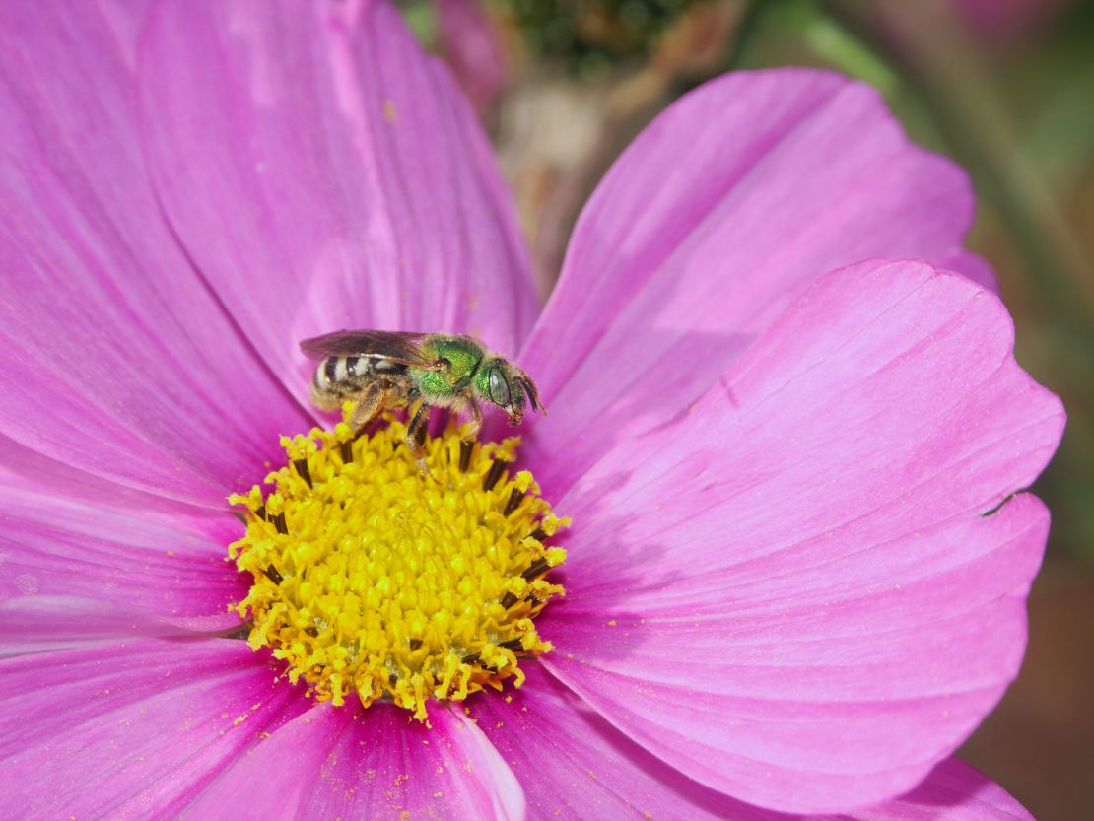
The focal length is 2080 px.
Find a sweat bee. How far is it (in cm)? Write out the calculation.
Location: (416, 378)
Opposite edges: (300, 348), (538, 392)
Span in the image = sqrt((538 - 300)^2 + (392 - 348)^2) = 242 px
Physical span ≈ 1.1 cm
Depth = focal length * physical span / span in the image = 2080 * 1.1 / 242 = 9.5 cm
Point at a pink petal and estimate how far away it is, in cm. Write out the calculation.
Location: (818, 547)
Opposite edges: (665, 758), (997, 303)
Span in the image = sqrt((997 - 665)^2 + (758 - 303)^2) = 563 px
Physical span ≈ 2.3 cm
Depth = focal length * physical span / span in the image = 2080 * 2.3 / 563 = 8.5 cm
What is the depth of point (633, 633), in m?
0.089
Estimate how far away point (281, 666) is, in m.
0.088
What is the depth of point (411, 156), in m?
0.099
